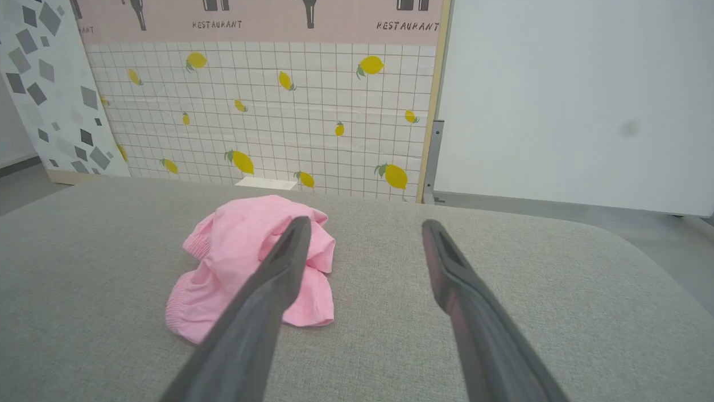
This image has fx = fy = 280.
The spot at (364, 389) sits 0.219 m from the camera.
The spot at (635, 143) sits 0.983 m from the camera.
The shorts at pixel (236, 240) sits 0.250 m from the camera.
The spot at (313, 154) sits 1.015 m from the camera.
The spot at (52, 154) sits 1.242 m from the camera.
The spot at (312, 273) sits 0.293 m from the camera.
